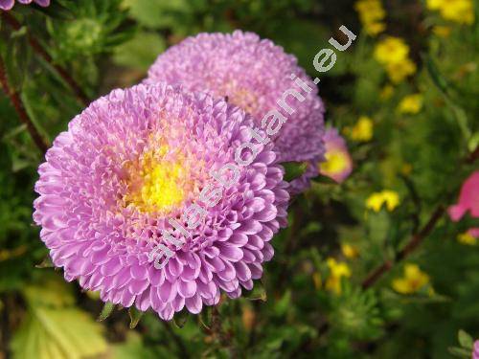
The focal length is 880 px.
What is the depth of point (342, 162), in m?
0.31
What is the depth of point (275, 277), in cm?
33.5
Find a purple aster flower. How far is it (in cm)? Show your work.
Location: (154, 192)
Opposite edges: (39, 179), (285, 221)
Span in pixels = √((285 − 39)² + (221 − 179)²) = 250 px
Real span ≈ 6.2 cm
Depth = focal length × real span ÷ span in pixels = 880 × 6.2 ÷ 250 = 21.8 cm
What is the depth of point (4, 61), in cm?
25.8
